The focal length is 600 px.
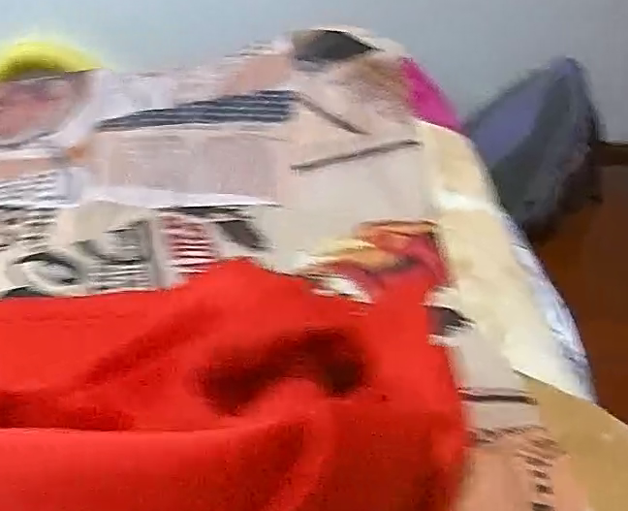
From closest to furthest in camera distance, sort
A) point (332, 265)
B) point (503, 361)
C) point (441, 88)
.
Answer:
point (503, 361), point (332, 265), point (441, 88)

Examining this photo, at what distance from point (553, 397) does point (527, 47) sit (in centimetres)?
140.6

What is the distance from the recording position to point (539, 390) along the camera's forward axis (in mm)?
302

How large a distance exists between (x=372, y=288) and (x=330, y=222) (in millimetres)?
98

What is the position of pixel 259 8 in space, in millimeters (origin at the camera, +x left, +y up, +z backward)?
(95, 580, -1306)

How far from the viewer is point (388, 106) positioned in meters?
0.633

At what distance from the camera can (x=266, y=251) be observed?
1.540ft

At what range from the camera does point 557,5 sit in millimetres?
1407

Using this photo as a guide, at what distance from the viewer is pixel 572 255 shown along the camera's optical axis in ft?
4.294

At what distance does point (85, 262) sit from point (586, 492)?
323 mm

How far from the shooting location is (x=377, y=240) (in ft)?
1.622

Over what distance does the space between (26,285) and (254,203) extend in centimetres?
24.0

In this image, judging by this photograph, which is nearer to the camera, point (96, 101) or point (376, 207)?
point (376, 207)

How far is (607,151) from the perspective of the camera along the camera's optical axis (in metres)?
1.660

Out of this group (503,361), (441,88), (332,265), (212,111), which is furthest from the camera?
(441,88)

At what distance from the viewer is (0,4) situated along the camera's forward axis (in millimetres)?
1149

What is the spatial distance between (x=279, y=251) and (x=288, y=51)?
0.303 m

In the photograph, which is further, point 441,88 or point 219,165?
point 441,88

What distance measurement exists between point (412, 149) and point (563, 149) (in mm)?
828

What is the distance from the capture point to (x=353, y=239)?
49.5 cm

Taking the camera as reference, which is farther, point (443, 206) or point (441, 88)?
point (441, 88)

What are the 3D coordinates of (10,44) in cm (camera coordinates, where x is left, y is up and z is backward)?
(65.3, 53.3, -120.5)

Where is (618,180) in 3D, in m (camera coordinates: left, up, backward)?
(-0.904, 0.271, -1.606)
